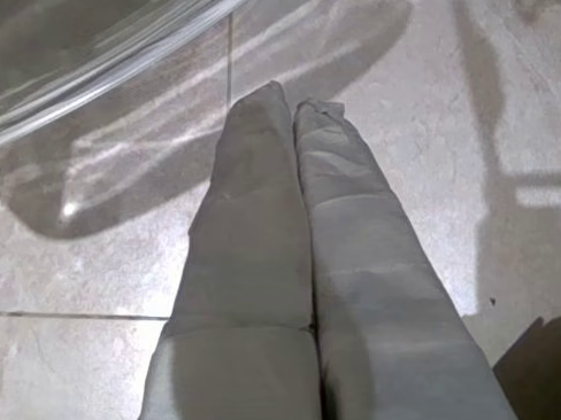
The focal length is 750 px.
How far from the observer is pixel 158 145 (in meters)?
0.644

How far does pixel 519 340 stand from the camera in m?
0.645

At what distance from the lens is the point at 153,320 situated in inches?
24.67

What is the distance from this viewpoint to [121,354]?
2.033 feet

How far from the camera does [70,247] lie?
24.69 inches

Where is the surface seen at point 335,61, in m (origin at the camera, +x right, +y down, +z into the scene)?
(0.046, -0.133, 0.664)

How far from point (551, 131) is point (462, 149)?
0.080 metres

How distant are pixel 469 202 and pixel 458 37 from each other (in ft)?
0.489

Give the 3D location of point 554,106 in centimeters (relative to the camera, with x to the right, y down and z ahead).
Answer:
(23.8, -9.2, 67.2)

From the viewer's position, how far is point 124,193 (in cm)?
63.6

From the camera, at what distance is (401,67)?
0.667 meters

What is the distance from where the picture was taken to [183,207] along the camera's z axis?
64.2cm

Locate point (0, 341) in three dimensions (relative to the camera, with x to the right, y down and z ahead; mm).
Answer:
(-234, 109, 614)

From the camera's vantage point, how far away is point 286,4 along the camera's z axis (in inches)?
26.29
